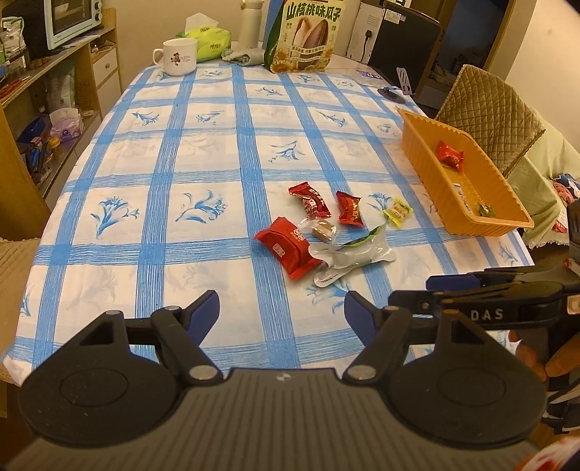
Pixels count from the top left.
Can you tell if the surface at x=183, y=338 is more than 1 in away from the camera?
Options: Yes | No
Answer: Yes
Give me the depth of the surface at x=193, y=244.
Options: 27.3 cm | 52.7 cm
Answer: 27.3 cm
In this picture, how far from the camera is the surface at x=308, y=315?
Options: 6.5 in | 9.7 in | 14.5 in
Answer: 9.7 in
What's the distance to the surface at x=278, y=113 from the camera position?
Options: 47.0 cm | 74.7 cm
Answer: 47.0 cm
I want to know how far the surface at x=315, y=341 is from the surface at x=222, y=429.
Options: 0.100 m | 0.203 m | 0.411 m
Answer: 0.203 m
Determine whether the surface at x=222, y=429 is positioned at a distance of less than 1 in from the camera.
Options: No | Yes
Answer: No
